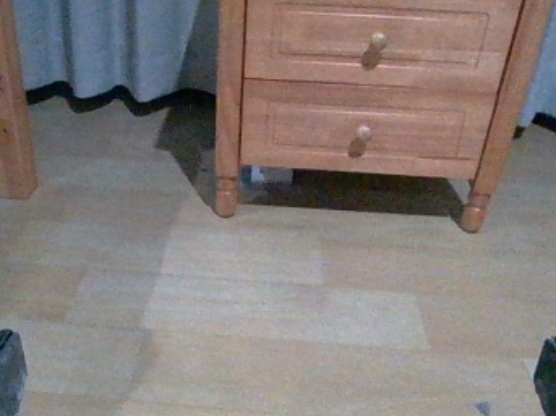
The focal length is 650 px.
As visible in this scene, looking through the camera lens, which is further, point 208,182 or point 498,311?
point 208,182

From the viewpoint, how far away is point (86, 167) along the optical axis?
46.25 inches

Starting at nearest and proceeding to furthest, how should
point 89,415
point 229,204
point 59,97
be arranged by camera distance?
point 89,415 < point 229,204 < point 59,97

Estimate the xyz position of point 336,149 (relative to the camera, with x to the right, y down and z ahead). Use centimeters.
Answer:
(8.8, -9.0, 102.1)

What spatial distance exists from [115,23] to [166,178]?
0.35 meters

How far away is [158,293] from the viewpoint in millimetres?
885

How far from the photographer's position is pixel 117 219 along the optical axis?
103.5 cm

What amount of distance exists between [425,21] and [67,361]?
0.66 m

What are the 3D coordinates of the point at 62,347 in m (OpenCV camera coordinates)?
(-0.267, 0.173, 0.777)

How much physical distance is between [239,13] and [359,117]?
238mm

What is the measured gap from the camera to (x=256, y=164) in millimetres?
1032

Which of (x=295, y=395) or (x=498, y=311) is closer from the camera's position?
(x=295, y=395)

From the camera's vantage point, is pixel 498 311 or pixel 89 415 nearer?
pixel 89 415

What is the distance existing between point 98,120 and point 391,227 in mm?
662

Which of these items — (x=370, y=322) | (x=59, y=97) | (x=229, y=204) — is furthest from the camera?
(x=59, y=97)

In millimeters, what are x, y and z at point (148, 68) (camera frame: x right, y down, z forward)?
(-259, -277, 1275)

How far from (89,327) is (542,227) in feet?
2.49

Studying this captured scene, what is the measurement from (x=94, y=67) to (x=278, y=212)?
514 mm

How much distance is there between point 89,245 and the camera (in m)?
0.97

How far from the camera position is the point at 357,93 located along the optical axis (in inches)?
38.36

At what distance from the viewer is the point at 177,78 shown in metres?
1.32

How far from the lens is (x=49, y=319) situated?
2.687 feet

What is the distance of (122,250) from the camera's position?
966 millimetres
